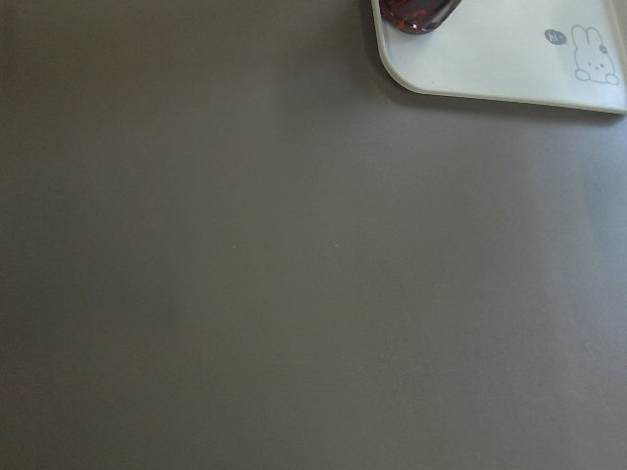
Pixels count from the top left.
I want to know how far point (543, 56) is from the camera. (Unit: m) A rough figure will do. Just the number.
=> 0.40
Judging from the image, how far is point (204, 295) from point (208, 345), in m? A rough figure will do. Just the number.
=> 0.03
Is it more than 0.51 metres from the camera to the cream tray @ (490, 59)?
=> No
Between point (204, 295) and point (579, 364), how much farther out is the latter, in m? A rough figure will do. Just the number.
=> 0.08
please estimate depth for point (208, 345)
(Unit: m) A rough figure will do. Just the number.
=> 0.26
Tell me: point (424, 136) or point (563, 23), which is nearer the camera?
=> point (424, 136)
